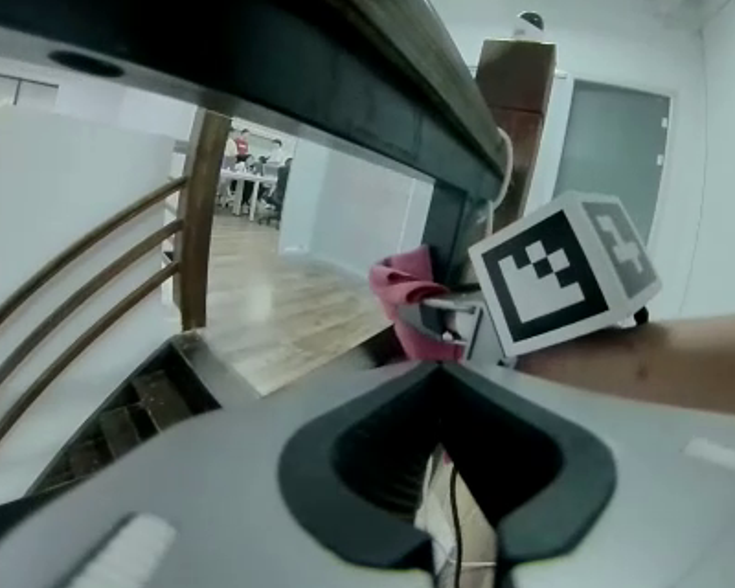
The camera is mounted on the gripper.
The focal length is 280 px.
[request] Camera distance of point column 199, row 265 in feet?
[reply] 4.2 ft
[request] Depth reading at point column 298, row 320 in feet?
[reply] 5.6 ft
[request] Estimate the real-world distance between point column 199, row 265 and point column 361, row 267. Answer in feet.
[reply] 5.5 ft
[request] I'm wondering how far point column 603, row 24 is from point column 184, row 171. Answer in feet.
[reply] 9.9 ft
